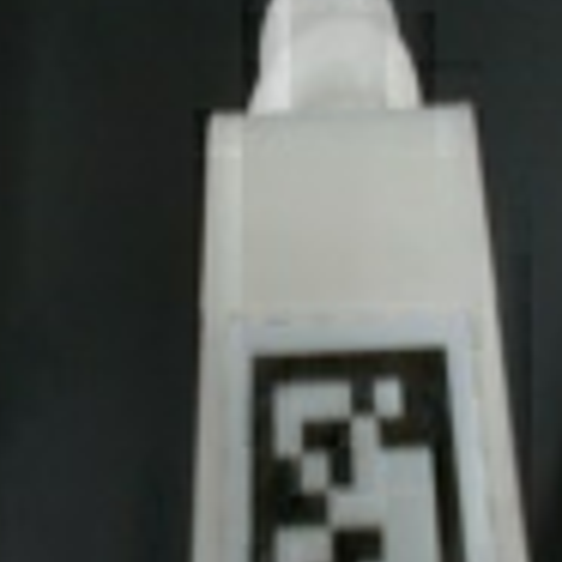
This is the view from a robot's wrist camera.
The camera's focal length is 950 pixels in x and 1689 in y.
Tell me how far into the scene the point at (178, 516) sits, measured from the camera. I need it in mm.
Approx. 182 mm.
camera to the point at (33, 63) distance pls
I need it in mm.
Approx. 184 mm.
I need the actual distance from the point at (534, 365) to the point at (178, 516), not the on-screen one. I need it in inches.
Approx. 2.8 in.
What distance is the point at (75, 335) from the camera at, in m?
Approx. 0.183 m.
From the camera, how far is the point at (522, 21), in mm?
Approx. 182 mm.
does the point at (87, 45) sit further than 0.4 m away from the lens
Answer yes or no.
No.
